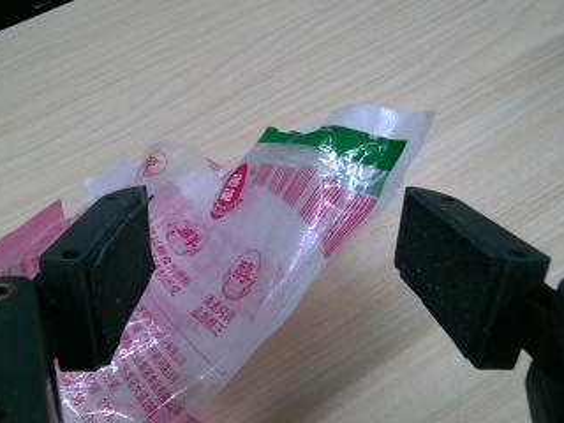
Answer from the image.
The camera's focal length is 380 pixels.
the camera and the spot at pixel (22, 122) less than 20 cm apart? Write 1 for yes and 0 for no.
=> 0
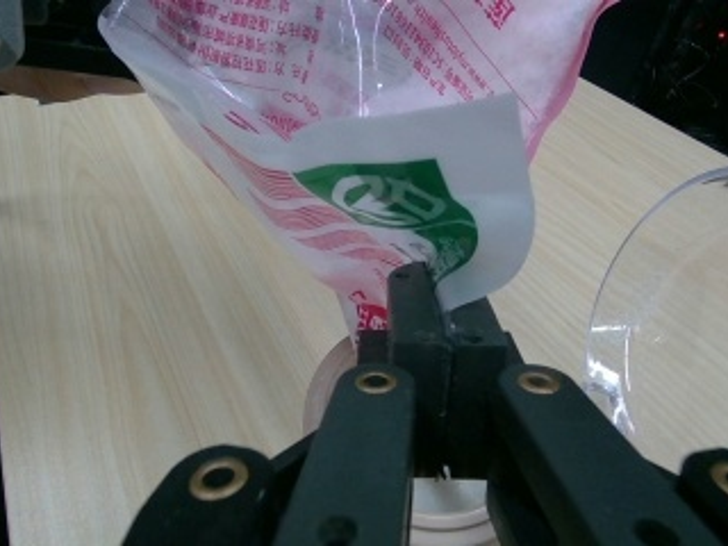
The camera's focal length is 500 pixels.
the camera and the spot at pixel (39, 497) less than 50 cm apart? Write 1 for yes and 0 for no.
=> 1
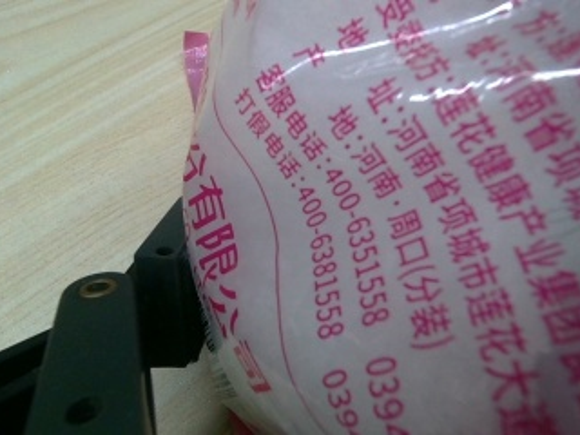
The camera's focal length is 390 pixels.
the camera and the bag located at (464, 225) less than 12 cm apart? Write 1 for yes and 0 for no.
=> 1
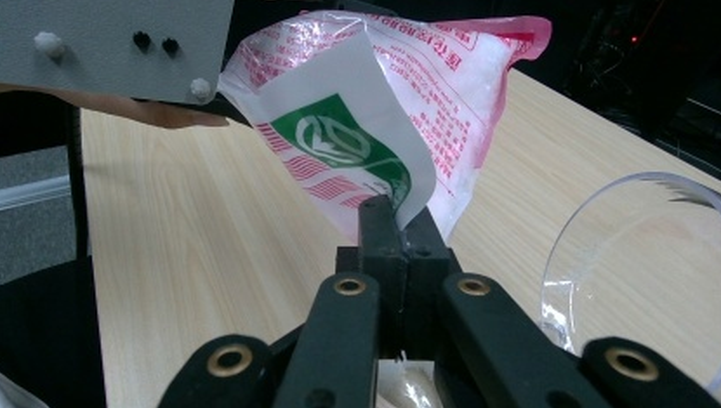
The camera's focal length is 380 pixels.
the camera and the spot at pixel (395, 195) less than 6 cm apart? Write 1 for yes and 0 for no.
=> 0
